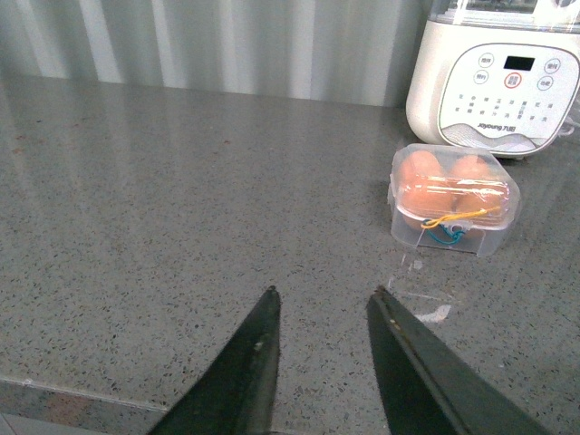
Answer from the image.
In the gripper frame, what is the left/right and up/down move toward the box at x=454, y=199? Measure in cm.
right: 13.2, then down: 6.7

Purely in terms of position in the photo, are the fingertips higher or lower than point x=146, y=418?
higher

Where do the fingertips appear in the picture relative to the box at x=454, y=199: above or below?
below

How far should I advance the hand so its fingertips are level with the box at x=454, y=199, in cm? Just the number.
19.9

